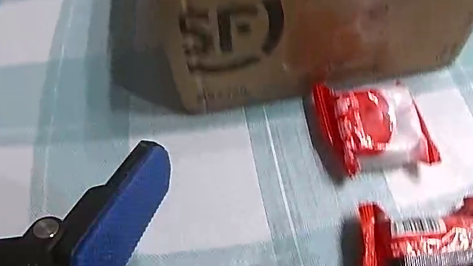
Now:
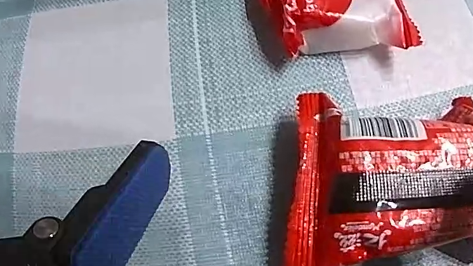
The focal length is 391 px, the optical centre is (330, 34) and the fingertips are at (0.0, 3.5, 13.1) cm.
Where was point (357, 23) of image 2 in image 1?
[396, 150]
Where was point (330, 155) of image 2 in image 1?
[384, 246]
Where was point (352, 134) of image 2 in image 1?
[398, 231]
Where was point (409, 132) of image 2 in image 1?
[435, 226]
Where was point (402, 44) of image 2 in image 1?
[427, 161]
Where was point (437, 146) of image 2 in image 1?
[452, 234]
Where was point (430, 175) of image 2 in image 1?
[449, 254]
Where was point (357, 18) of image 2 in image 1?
[396, 147]
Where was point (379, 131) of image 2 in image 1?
[415, 227]
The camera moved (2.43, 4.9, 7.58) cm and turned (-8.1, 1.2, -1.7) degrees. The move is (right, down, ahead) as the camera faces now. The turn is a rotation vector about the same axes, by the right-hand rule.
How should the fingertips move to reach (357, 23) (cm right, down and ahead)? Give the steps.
Match in image 1: (396, 150)
Lens distortion: too large to triangulate
Estimated depth ≈ 18.5 cm
Right of the camera = (x - centre x) · depth / focal length = (357 - 330) · 18.5 / 391 = 1.3 cm
Down from the camera = (y - centre y) · depth / focal length = (23 - 34) · 18.5 / 391 = -0.5 cm
Offset = (right, down, depth) - fingertips = (1.3, -0.5, 18.5) - (0.0, 3.5, 13.1) = (1.3, -4.0, 5.4) cm
Would closing now pinch that exact spot? no
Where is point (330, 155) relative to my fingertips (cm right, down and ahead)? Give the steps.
Match in image 1: (384, 246)
Lens distortion: too large to triangulate
Estimated depth ≈ 13.9 cm
Right of the camera = (x - centre x) · depth / focal length = (330 - 330) · 13.9 / 391 = 0.0 cm
Down from the camera = (y - centre y) · depth / focal length = (155 - 34) · 13.9 / 391 = 4.3 cm
Offset = (right, down, depth) - fingertips = (0.0, 4.3, 13.9) - (0.0, 3.5, 13.1) = (0.0, 0.8, 0.8) cm
Would closing now pinch that exact spot? maybe
